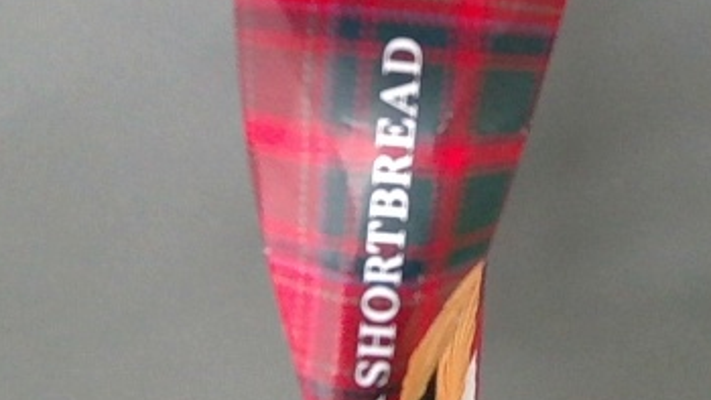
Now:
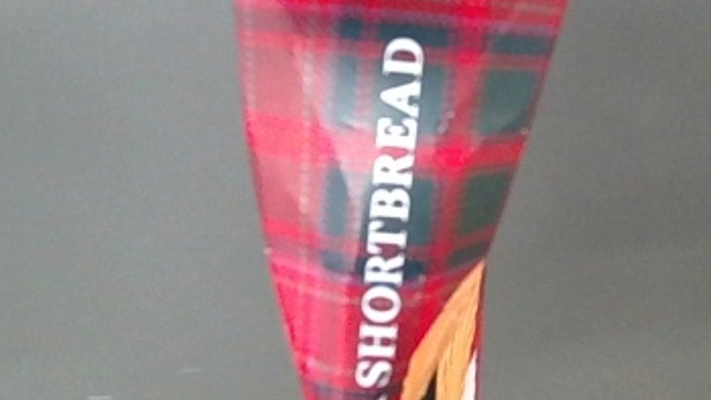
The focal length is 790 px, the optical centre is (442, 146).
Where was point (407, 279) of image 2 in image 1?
moved
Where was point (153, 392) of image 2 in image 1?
out of view
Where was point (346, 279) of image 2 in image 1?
moved
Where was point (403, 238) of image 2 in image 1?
moved
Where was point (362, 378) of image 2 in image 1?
moved
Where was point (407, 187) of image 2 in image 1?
moved
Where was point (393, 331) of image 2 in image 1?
moved
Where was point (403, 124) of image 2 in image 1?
moved
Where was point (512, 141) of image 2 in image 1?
moved
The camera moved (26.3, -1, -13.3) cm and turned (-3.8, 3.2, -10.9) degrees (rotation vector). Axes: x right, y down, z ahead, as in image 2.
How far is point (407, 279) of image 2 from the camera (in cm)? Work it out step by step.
Same point in image 1: it moved, so can't triangulate
Depth ~ 9.2 cm
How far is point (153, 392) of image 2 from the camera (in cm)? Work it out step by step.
Same point in image 1: out of view, so can't triangulate
Depth ~ 64.1 cm
